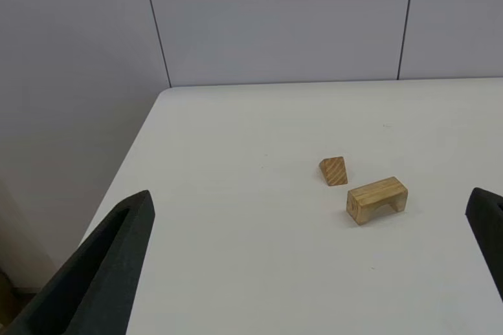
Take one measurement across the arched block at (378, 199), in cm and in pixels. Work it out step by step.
Actual size ≈ 6.9 cm
Edge pixels: (346, 210), (407, 190)
Size in pixels = √((407 - 346)² + (210 - 190)²) = 64 px
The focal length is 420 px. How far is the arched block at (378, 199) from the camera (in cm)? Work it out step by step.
Distance from the camera = focal length · actual size / size in pixels = 420 · 6.9 / 64 = 45.3 cm
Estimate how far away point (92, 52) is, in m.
0.713
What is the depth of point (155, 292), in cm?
40.0
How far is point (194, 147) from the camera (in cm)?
58.6
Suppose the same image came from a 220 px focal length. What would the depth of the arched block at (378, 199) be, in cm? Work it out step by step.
Distance from the camera = focal length · actual size / size in pixels = 220 · 6.9 / 64 = 23.7 cm
